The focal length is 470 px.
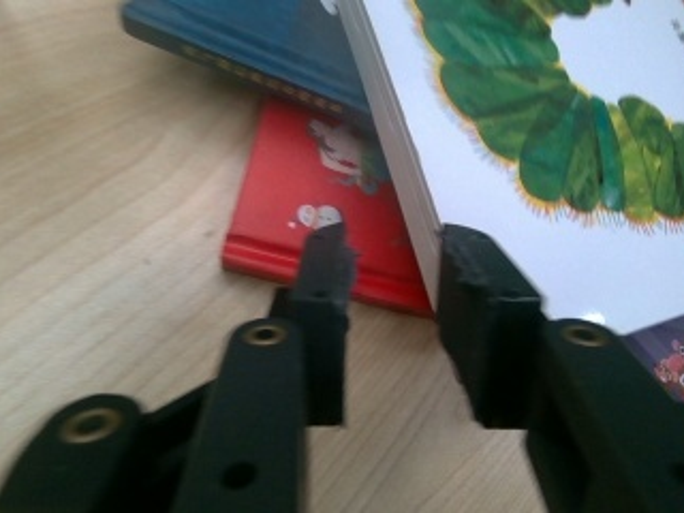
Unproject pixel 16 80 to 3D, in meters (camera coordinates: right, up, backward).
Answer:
(-0.099, 0.053, -0.141)

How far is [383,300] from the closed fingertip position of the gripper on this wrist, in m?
0.031

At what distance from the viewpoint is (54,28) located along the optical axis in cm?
14.9

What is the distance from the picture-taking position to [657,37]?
15.4 cm

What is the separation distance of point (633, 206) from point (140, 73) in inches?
6.18

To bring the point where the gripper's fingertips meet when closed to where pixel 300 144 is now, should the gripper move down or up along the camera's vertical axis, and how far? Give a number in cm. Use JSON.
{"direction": "up", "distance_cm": 3.7}

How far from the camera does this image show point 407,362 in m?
0.147

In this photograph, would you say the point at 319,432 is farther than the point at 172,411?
Yes

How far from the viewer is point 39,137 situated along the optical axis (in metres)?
0.138

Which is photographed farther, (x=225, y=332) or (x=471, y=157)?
(x=225, y=332)

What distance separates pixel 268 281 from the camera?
14.3 centimetres

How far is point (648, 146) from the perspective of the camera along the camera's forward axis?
138mm

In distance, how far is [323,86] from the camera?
134mm

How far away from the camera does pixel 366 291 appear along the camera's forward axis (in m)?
0.139

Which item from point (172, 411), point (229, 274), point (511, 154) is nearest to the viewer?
point (172, 411)

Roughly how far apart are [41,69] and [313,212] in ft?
0.313

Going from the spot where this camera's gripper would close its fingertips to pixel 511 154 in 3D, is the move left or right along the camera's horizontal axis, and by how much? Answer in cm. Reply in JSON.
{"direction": "right", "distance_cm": 3.3}

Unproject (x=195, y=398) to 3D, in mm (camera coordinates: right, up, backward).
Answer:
(-22, -22, -71)

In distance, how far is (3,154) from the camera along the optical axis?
13.4 cm

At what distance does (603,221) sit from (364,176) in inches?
2.76

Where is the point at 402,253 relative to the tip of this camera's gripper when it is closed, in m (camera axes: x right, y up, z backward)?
(0.008, 0.003, -0.034)

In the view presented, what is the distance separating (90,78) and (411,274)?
0.389ft

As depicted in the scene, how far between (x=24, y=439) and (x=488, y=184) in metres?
0.129

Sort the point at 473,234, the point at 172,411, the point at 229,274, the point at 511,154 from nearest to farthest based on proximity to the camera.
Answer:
the point at 172,411 → the point at 473,234 → the point at 511,154 → the point at 229,274

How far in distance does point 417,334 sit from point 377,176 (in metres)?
0.053

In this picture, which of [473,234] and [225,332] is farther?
[225,332]

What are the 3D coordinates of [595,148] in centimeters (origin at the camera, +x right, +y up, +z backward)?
(7.3, 3.1, -13.2)
